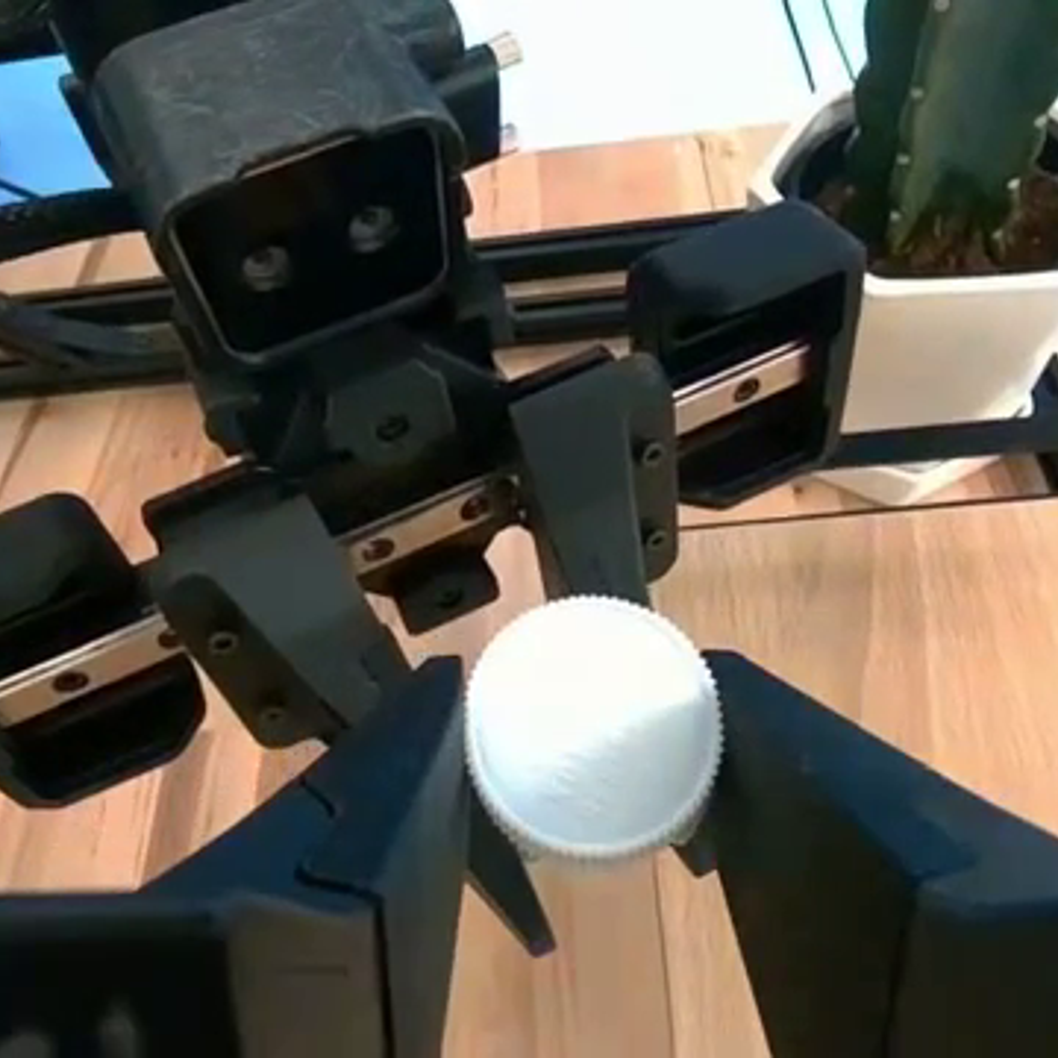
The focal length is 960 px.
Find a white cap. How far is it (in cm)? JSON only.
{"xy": [589, 709], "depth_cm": 9.5}
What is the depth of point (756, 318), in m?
0.190
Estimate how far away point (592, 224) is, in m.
0.558
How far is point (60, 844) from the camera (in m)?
0.400
